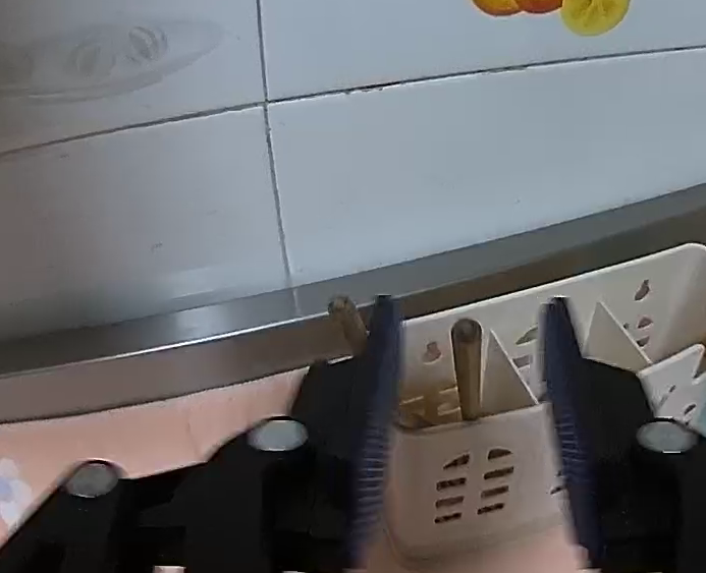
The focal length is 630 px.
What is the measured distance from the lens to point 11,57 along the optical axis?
0.748ft

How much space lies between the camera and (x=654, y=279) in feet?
1.021

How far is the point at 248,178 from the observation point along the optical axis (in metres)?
0.298

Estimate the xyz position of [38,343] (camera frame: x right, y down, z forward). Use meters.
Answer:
(-0.174, 0.038, 0.316)

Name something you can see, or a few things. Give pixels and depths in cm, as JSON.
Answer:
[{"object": "white slotted caddy", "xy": [465, 477], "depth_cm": 27.0}]

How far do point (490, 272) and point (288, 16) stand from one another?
0.180 m

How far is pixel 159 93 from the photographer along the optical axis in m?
0.259

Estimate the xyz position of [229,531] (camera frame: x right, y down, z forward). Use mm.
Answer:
(-16, 31, 73)

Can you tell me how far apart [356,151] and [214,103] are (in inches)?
2.96

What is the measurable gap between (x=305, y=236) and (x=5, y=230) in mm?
158

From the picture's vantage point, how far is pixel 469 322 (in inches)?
11.41

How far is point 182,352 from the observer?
0.320m

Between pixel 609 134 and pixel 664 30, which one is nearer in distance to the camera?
pixel 664 30

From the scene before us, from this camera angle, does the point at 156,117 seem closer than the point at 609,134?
Yes

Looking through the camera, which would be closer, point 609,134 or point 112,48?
point 112,48

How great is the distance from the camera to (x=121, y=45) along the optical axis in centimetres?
23.9

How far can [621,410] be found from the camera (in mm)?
90
